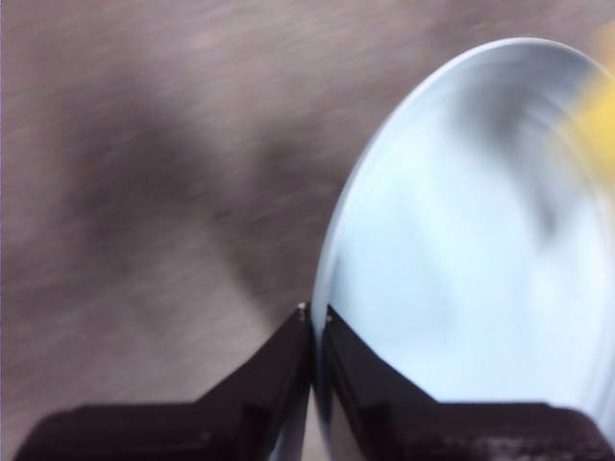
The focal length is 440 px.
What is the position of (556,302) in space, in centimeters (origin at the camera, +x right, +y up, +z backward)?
(10.5, -3.1, -19.0)

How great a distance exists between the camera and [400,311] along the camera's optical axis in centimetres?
15.6

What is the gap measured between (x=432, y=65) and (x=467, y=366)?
0.716 feet

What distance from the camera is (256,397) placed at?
0.08m

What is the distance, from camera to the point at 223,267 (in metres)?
0.24

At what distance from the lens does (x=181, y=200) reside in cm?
24.0

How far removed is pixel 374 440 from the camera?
64mm

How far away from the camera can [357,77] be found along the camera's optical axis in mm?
282

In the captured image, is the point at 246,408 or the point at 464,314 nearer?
the point at 246,408

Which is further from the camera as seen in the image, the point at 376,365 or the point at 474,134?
the point at 474,134

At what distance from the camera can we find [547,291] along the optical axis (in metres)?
0.19

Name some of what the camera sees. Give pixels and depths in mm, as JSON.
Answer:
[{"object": "plate", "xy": [460, 249], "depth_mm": 169}]

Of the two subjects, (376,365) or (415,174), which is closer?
(376,365)

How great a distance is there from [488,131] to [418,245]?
56 mm

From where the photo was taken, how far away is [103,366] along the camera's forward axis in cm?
21.8

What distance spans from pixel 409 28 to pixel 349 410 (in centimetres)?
29.2

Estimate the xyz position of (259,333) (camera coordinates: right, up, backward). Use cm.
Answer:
(-3.0, -5.6, -23.6)

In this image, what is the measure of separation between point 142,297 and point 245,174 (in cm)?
8.7
